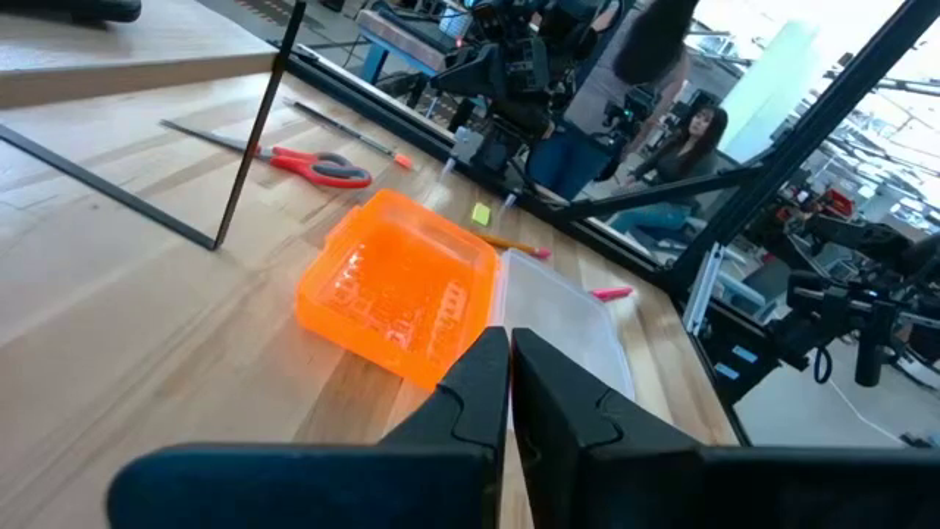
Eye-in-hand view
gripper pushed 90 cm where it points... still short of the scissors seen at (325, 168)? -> Nope.
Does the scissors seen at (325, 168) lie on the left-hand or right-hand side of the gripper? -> left
